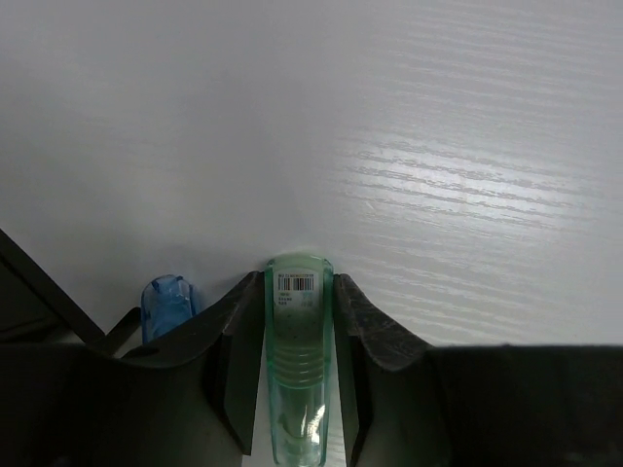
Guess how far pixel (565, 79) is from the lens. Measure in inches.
5.8 in

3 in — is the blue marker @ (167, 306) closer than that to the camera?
no

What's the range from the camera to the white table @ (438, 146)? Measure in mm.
147 mm

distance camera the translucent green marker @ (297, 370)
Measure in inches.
5.2 in

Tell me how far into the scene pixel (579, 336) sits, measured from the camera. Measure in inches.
5.8 in

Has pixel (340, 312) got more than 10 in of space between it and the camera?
no

